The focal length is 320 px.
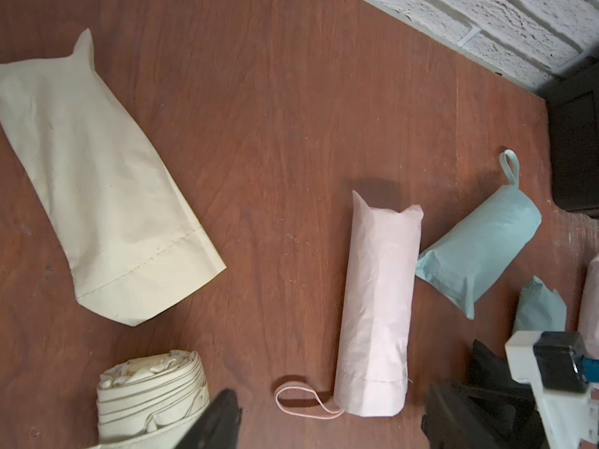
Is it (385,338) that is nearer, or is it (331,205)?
(385,338)

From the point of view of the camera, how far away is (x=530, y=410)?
0.778 ft

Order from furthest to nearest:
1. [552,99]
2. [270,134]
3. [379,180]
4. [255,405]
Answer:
[552,99] > [379,180] > [270,134] > [255,405]

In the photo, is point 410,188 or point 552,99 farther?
point 552,99

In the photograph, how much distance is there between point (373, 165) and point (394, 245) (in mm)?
94

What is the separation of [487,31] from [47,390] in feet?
1.825

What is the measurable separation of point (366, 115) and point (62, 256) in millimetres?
278

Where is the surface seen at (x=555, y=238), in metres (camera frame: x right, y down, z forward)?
(0.373, 0.020, 0.432)

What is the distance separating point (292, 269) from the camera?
289 millimetres

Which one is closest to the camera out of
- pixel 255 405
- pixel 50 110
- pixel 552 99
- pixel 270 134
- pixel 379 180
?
pixel 50 110

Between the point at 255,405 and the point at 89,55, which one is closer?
the point at 89,55

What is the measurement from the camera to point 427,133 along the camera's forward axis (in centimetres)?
36.3

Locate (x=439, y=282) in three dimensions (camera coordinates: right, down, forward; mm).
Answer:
(142, 55, 314)

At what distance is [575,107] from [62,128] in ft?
1.912

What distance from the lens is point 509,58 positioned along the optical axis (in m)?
0.434

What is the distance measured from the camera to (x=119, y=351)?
0.788 feet

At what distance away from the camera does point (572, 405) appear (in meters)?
0.204

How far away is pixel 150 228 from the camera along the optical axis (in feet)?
0.747

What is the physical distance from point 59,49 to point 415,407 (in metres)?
0.413

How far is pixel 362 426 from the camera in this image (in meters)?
0.299

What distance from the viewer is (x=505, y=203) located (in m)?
0.344

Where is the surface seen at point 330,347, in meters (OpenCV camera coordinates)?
(0.030, 0.104, 0.295)

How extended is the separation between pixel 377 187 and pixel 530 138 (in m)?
0.287
